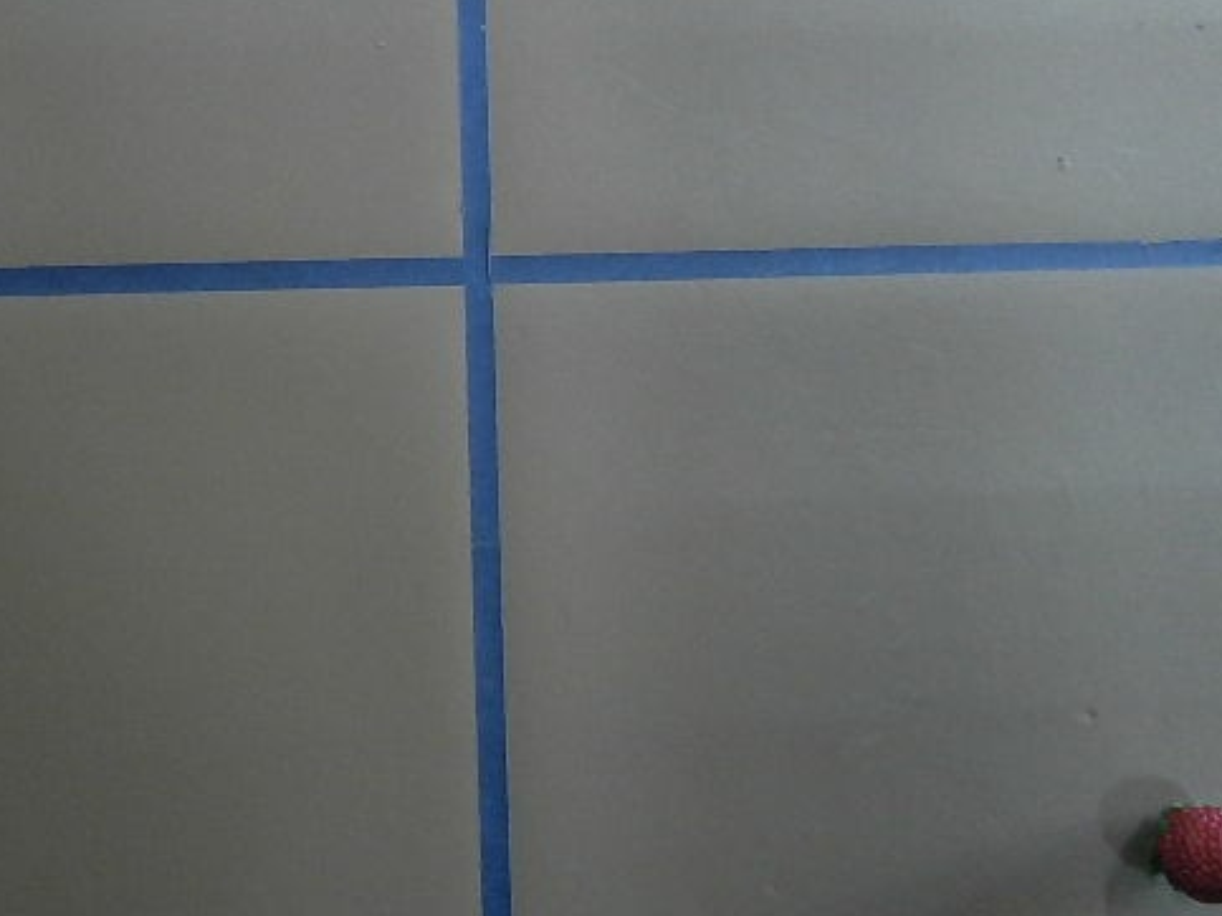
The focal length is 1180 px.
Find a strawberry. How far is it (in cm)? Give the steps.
Pixel: (1213, 854)
Endpoints: (1213, 805), (1213, 902)
Size in the image = 902 − 805 = 97 px
True size ≈ 3.0 cm
Distance from the camera = focal length × true size ÷ size in the image = 1180 × 3.0 ÷ 97 = 36.5 cm
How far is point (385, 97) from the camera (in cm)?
40.2
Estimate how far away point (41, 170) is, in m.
0.40
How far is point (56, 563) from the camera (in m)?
0.39
